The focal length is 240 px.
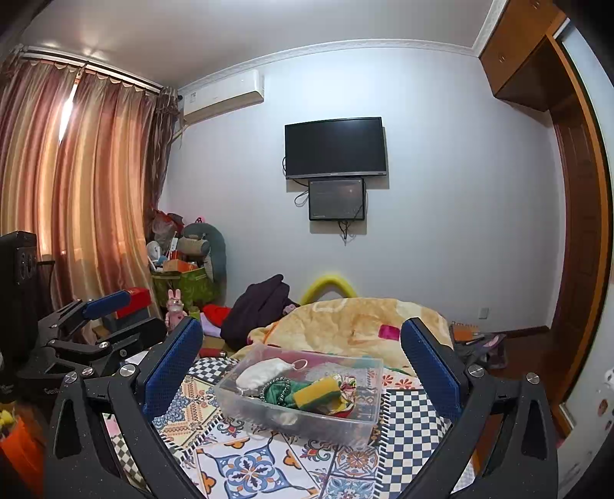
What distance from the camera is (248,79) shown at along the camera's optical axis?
1560 mm

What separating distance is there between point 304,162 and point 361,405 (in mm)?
1567

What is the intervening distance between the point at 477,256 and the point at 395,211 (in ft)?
2.403

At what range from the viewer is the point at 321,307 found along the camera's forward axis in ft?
3.359

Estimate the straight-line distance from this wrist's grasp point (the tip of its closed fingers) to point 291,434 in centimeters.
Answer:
30.1

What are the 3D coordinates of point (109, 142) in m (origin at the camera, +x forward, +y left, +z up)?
(1.266, 1.506, 0.888)

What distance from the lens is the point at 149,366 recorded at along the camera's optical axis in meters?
0.074

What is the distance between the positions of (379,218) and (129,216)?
1.967m

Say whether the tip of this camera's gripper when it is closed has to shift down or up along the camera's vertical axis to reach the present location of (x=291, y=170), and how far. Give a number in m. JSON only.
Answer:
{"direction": "up", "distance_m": 0.646}

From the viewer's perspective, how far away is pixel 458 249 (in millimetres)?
1439

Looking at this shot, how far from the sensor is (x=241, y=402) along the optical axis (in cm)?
30.7

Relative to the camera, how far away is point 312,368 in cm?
43.1

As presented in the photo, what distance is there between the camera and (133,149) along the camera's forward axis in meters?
1.554

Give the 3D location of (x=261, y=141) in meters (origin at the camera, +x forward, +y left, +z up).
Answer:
(1.756, 0.316, 0.920)

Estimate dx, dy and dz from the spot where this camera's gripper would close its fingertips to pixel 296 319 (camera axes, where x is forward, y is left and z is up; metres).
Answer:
(0.870, 0.019, -0.244)

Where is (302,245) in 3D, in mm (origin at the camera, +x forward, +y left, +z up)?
(1784, -18, 72)

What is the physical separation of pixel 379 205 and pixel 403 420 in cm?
146.9

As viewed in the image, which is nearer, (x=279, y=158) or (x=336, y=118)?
(x=336, y=118)

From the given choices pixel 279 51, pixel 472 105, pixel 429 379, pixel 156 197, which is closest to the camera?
pixel 429 379

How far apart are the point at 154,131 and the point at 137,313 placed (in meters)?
1.738

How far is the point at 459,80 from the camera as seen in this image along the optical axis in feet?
3.905

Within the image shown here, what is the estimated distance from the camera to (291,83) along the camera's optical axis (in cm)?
160.3

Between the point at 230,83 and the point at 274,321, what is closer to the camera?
the point at 274,321

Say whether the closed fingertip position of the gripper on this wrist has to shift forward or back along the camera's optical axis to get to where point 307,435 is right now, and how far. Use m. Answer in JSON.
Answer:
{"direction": "forward", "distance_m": 0.157}

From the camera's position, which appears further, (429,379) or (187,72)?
(187,72)

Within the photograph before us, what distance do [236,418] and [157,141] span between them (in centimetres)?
237.3

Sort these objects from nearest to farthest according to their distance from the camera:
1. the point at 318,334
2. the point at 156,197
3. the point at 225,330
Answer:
the point at 318,334, the point at 225,330, the point at 156,197
